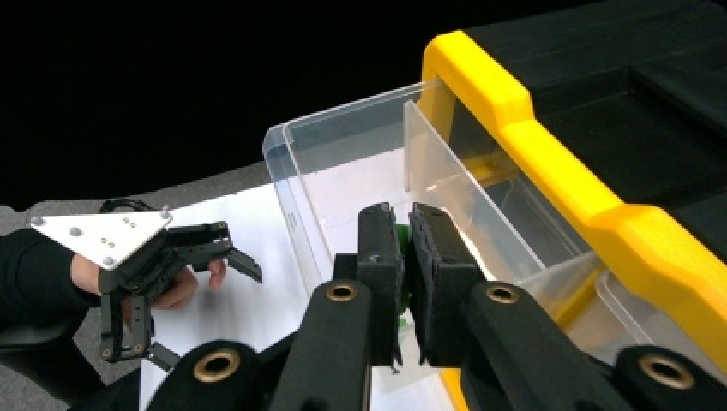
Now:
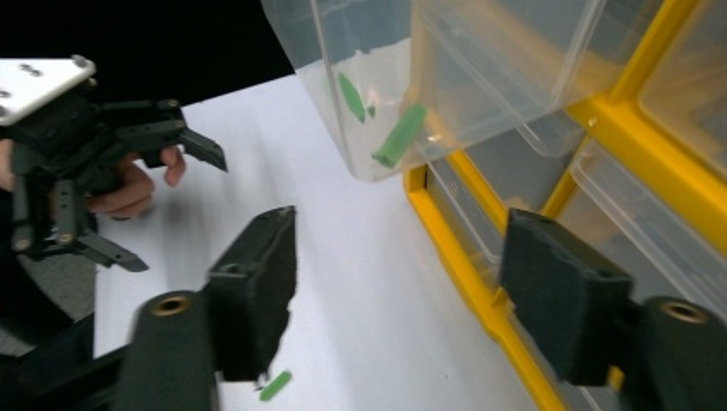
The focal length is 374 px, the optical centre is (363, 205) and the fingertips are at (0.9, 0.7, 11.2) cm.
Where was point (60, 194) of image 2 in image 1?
[135, 308]
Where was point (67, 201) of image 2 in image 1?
[140, 314]
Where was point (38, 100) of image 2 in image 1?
[134, 249]
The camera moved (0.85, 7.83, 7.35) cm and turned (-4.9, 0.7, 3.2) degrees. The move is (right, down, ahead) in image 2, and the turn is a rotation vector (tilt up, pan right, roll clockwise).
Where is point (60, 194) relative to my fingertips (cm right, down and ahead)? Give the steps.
In image 1: (135, 308)
Lens distortion: small
Corrected for the turn = (135, 308) rotated by (4.9, -0.7, -3.2) degrees = (139, 287)
Parallax in y = 287 − 194 = 93 px
Pixels from centre = 287 − 205 = 82 px
Depth = (focal length × move down − pixels from centre × move ahead) / parallax = (374 × 7.83 − 82 × 7.35) / 93 = (2928.42 − 602.7) / 93 = 2325.72 / 93 = 25.0 cm
Right of the camera ≈ -20.4 cm
Down from the camera ≈ -0.8 cm
Offset = (right, down, depth) − fingertips = (-20.4, -0.8, 25.0) − (0.9, 0.7, 11.2) = (-21.3, -1.5, 13.8) cm
If I closed now, would that point be between the fingertips? no
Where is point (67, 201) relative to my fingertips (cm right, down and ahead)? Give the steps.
In image 1: (140, 314)
Lens distortion: small
Corrected for the turn = (140, 314) rotated by (4.9, -0.7, -3.2) degrees = (144, 293)
Parallax in y = 293 − 201 = 92 px
Pixels from centre = 293 − 205 = 88 px
Depth = (focal length × move down − pixels from centre × move ahead) / parallax = (374 × 7.83 − 88 × 7.35) / 92 = (2928.42 − 646.8) / 92 = 2281.62 / 92 = 24.8 cm
Right of the camera ≈ -19.8 cm
Down from the camera ≈ -0.3 cm
Offset = (right, down, depth) − fingertips = (-19.8, -0.3, 24.8) − (0.9, 0.7, 11.2) = (-20.7, -1.0, 13.6) cm
If I closed now, would that point be between the fingertips? no
